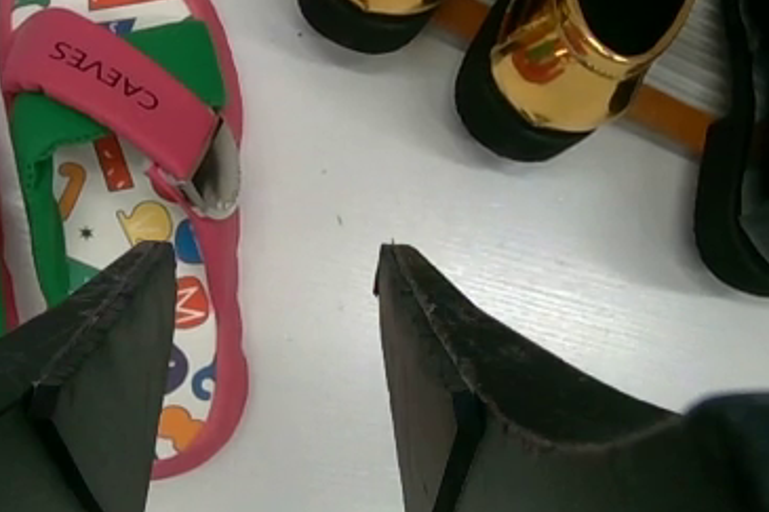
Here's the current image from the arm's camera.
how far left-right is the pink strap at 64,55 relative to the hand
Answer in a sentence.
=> I'd say 90 mm to the left.
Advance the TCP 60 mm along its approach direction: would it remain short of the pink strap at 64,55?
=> Yep.
